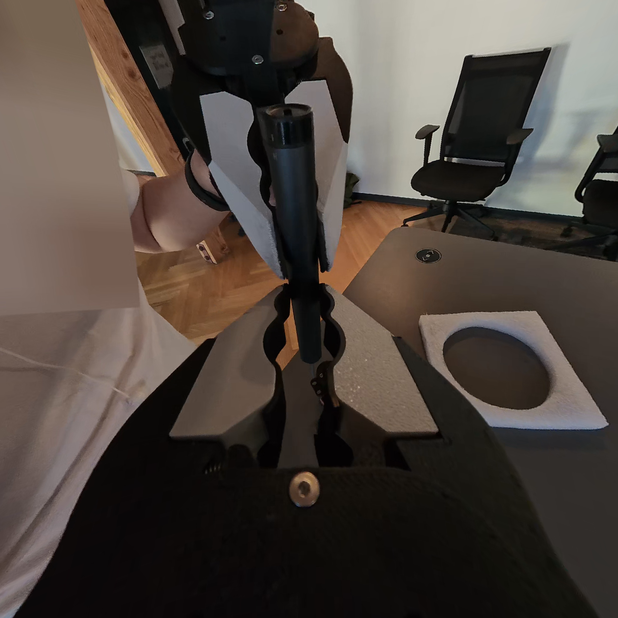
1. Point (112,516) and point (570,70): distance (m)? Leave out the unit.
2.447
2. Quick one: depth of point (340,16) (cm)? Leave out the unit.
182.0
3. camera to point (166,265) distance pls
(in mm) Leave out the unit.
2599
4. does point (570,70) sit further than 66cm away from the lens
Yes
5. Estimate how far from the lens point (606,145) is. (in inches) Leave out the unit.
48.0
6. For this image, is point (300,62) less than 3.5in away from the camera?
No
